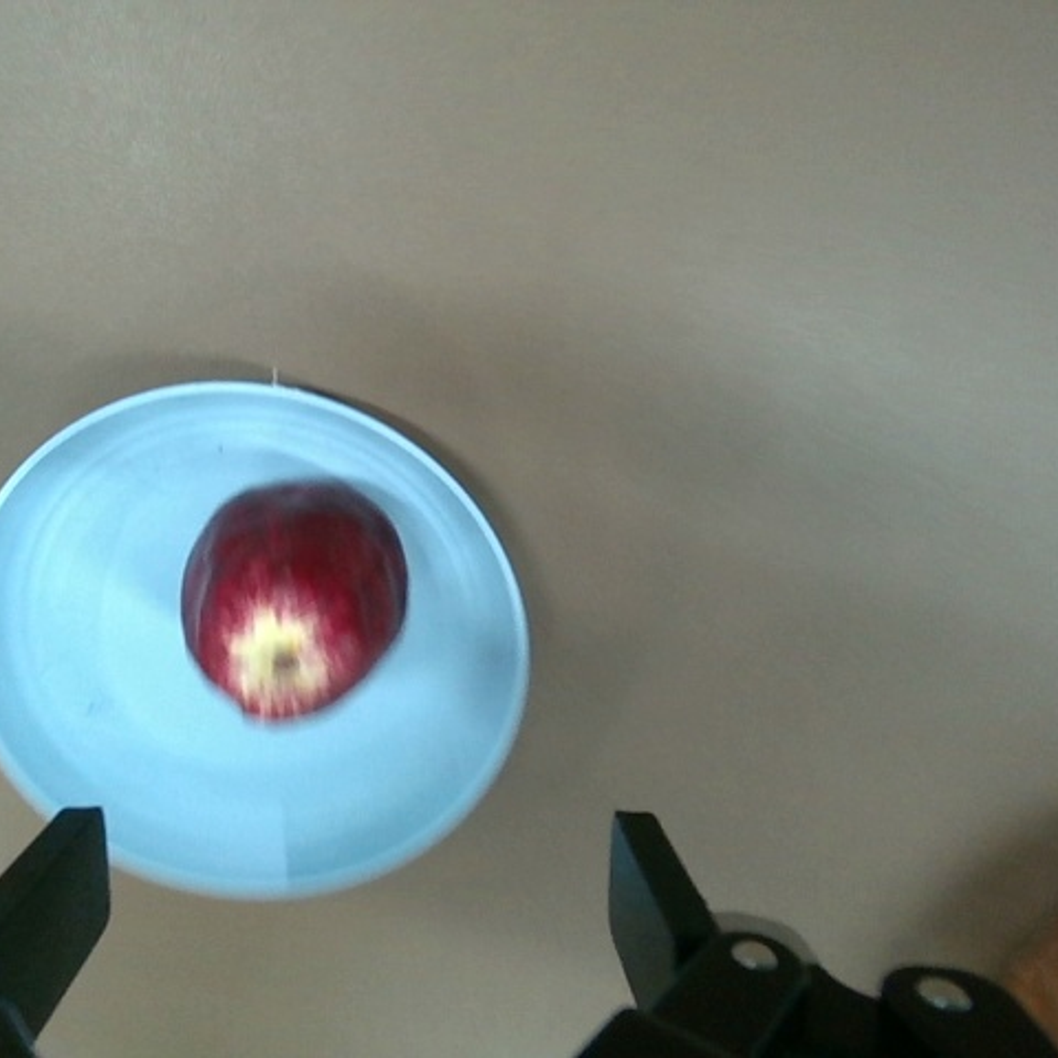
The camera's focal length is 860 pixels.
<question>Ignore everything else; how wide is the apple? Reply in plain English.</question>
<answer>For the apple, the width is 8 cm.</answer>
